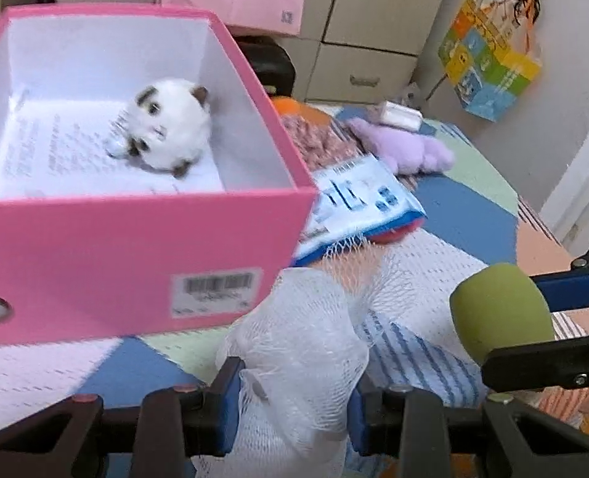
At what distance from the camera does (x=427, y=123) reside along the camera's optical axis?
0.611 m

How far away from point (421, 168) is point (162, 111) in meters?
0.269

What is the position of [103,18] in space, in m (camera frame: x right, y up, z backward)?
(-0.177, 0.209, -0.369)

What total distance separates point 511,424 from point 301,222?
0.167m

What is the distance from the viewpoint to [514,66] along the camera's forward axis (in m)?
0.895

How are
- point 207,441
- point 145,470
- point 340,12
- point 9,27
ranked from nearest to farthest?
point 145,470 → point 207,441 → point 9,27 → point 340,12

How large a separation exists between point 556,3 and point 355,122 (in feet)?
2.483

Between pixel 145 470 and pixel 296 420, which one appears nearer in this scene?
pixel 145 470

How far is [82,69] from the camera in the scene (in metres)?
0.398

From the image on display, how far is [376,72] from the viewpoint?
4.382ft

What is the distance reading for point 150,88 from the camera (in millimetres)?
332

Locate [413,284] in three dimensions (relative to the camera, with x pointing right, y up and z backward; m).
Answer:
(0.096, -0.036, -0.362)

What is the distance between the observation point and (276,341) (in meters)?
0.135

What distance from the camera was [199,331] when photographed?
0.280 meters

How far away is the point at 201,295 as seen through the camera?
25.4 centimetres

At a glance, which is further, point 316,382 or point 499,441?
point 316,382

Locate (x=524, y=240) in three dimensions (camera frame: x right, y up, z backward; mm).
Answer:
(247, 0, -454)

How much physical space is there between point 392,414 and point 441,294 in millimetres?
271

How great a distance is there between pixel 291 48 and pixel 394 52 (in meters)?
0.337

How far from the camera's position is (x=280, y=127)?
26.6 centimetres

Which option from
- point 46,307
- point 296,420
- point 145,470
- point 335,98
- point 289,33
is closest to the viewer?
point 145,470

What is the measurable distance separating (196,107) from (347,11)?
981 millimetres

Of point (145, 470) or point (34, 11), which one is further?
point (34, 11)
